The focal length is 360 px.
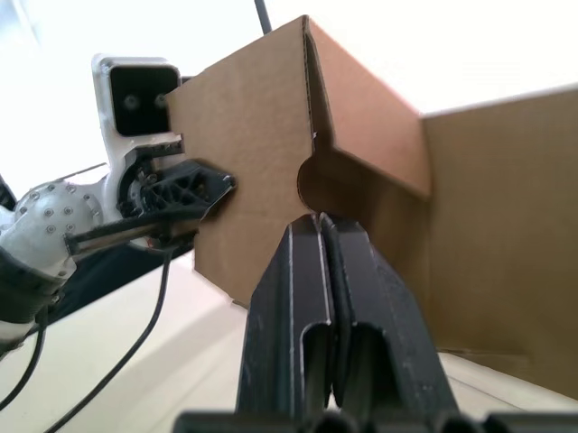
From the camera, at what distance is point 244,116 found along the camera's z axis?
12.0 centimetres

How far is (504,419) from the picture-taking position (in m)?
0.06

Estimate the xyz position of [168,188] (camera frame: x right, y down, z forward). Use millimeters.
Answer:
(-60, -13, 176)

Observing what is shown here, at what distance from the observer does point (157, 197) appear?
0.613 ft

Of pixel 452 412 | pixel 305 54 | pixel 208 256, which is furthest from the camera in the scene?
pixel 208 256

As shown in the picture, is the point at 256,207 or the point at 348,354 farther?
the point at 256,207

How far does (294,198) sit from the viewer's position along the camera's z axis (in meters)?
0.11

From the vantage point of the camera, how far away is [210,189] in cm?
13.5

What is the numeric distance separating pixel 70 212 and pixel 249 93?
0.19 meters

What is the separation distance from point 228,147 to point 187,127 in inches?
1.88

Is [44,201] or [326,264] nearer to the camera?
[326,264]

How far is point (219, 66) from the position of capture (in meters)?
0.13

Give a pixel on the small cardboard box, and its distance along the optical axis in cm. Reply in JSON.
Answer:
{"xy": [272, 153], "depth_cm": 11.1}

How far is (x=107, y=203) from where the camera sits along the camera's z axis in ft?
0.70

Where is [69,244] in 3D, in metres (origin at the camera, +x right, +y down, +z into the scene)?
(-0.105, 0.014, 0.167)

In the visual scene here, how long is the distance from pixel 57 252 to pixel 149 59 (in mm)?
145

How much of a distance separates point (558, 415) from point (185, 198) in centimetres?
14.1

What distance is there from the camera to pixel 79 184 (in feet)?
0.81
